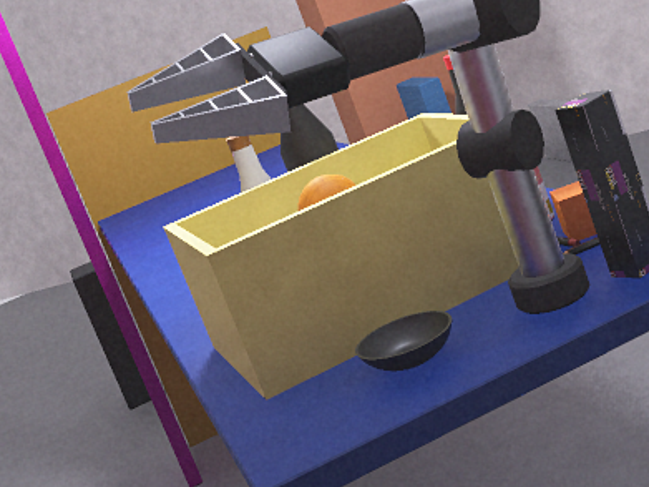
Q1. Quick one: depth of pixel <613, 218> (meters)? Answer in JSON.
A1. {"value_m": 1.14}

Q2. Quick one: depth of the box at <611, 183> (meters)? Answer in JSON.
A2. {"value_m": 1.12}

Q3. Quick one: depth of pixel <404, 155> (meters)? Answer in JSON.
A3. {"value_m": 1.49}

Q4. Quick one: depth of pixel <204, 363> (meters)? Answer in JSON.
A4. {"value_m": 1.42}

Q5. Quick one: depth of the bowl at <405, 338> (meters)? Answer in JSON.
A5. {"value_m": 1.20}

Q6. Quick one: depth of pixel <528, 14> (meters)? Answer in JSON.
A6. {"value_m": 0.88}

